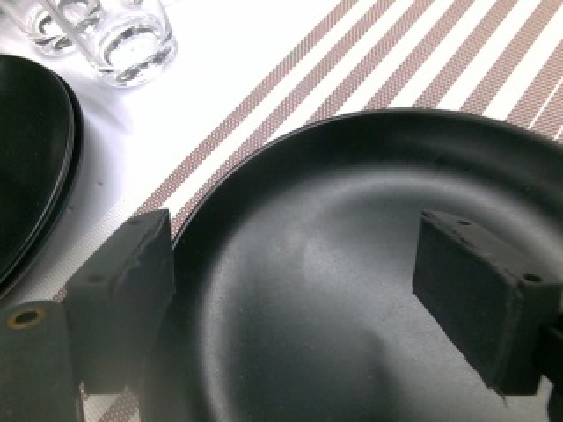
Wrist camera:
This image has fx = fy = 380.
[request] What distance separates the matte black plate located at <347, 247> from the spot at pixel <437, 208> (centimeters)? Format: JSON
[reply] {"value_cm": 4.6}
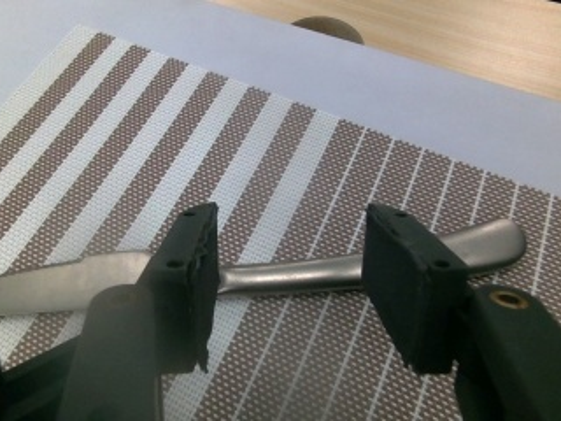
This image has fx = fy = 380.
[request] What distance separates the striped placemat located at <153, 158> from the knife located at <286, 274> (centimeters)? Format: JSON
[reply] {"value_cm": 7.6}
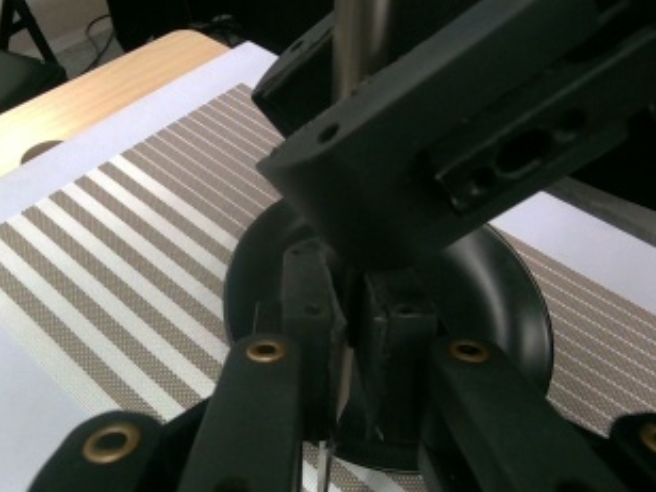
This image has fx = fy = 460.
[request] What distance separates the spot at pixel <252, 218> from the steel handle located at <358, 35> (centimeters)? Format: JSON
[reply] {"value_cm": 29.5}
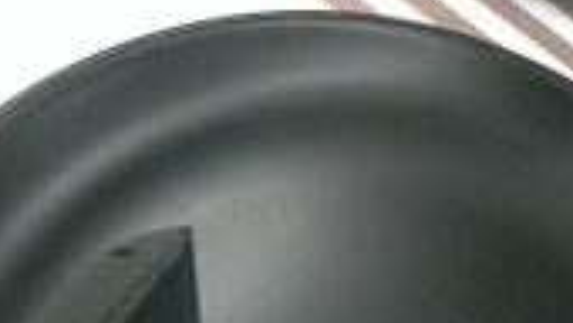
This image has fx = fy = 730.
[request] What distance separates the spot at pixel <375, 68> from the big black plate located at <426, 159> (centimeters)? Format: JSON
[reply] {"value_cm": 2.8}
